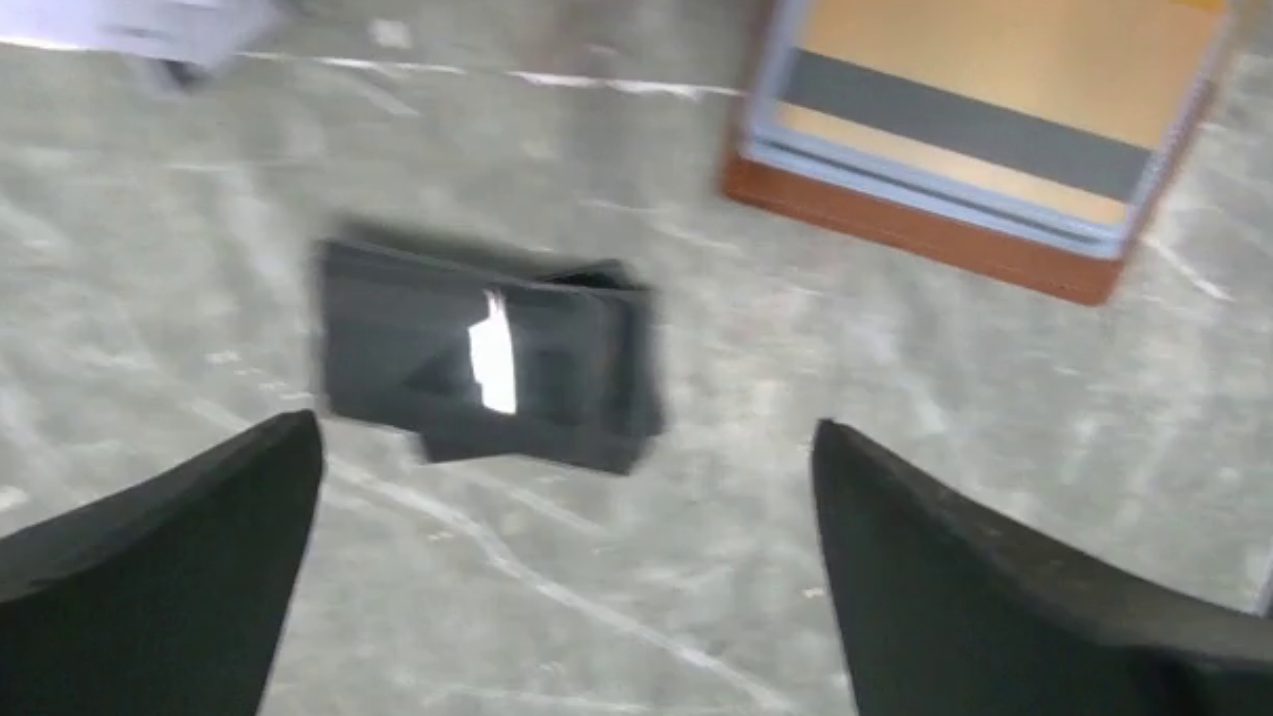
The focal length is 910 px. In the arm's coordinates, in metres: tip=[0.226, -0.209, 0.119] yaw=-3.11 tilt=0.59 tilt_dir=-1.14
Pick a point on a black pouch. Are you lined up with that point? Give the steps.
Black pouch: at (487, 371)
Spot straight below the gripper: (686, 255)
Error right in the image ~ -0.056 m
Error up in the image ~ -0.036 m
Image right, in the arm's axes = (cos(yaw), sin(yaw)) = (cos(-3.11), sin(-3.11)) = (-1.000, -0.032)
Image up, in the arm's axes = (-sin(yaw), cos(yaw)) = (0.032, -1.000)
Move = error right * image right + error up * image up = -0.056 * (-1.000, -0.032) + (-0.036) * (0.032, -1.000) = (0.055, 0.038) m
New position = tip + move = (0.226, -0.209) + (0.055, 0.038) = (0.281, -0.171) m
Distance to move = sqrt(0.055**2 + 0.038**2) = 0.067 m
Lined up (within 0.02 m)? 0.067 >= 0.02, so no
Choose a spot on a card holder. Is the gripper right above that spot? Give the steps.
Card holder: at (407, 342)
Spot straight below the gripper: (686, 255)
Error right in the image ~ -0.082 m
Error up in the image ~ -0.029 m
Image right, in the arm's axes = (cos(yaw), sin(yaw)) = (cos(-3.11), sin(-3.11)) = (-1.000, -0.032)
Image up, in the arm's axes = (-sin(yaw), cos(yaw)) = (0.032, -1.000)
Move = error right * image right + error up * image up = -0.082 * (-1.000, -0.032) + (-0.029) * (0.032, -1.000) = (0.081, 0.032) m
New position = tip + move = (0.226, -0.209) + (0.081, 0.032) = (0.307, -0.177) m
Distance to move = sqrt(0.081**2 + 0.032**2) = 0.087 m
Lined up (within 0.02 m)? 0.087 >= 0.02, so no
